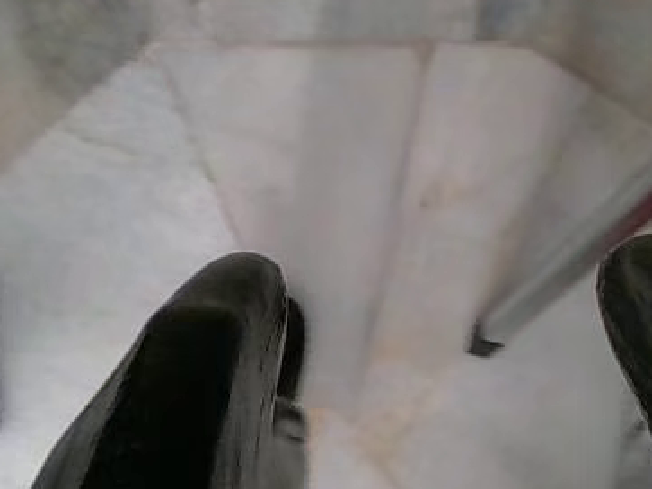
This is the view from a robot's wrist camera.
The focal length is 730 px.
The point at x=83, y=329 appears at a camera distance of 621mm.
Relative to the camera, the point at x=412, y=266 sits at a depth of 638mm.
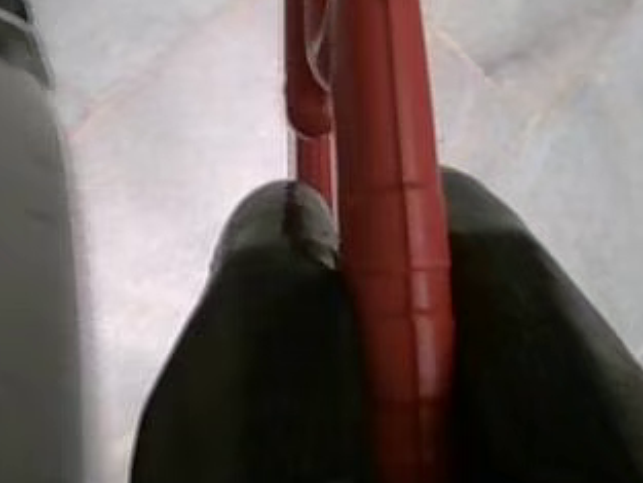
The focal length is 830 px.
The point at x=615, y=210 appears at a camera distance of 764mm.
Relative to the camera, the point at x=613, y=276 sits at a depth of 782mm.
